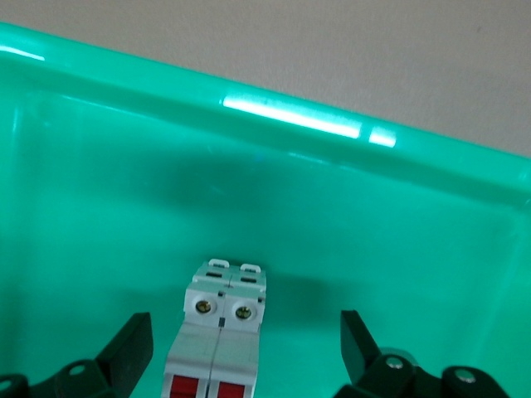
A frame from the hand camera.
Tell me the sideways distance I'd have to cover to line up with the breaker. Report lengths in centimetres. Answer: 1.1 centimetres left.
